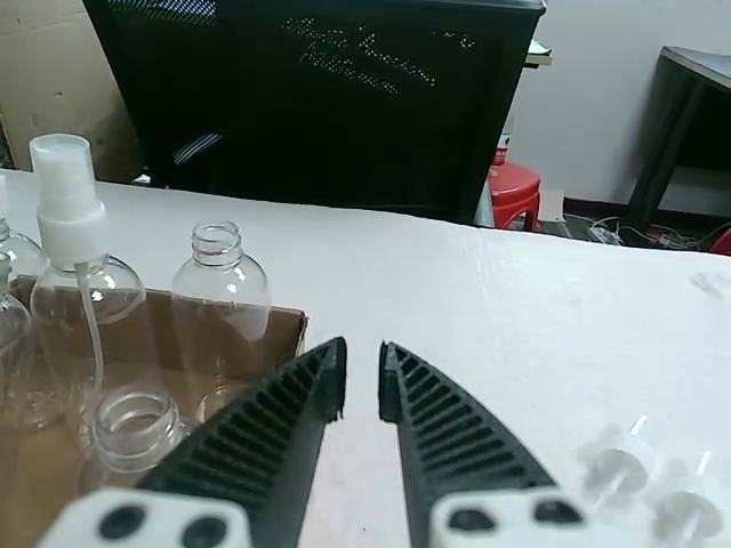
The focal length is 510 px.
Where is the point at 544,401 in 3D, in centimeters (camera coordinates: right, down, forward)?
(10.5, 7.9, 32.1)

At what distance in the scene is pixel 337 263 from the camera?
0.423 metres

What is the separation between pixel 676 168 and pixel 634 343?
7.069 ft

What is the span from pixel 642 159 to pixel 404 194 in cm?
200.4

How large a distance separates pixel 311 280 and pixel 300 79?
28.3cm

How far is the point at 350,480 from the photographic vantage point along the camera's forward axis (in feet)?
0.868

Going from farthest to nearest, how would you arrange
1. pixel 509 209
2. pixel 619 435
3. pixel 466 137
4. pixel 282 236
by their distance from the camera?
pixel 509 209
pixel 466 137
pixel 282 236
pixel 619 435

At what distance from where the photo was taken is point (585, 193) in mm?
2401

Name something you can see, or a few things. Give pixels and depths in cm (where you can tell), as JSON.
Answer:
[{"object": "capped bottle", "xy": [69, 246]}, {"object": "dark chair", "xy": [344, 102], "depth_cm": 58.5}]

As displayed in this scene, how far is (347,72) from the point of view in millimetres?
557

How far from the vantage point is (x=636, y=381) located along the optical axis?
13.69 inches

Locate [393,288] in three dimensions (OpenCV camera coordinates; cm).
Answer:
(1.5, 1.1, 40.2)

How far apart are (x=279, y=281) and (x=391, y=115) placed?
286 mm

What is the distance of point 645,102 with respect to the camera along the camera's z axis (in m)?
2.125

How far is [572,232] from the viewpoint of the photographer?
230.4cm

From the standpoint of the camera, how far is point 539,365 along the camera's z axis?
1.141 feet

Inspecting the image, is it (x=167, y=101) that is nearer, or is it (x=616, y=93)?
(x=167, y=101)

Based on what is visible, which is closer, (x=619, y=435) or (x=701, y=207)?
(x=619, y=435)
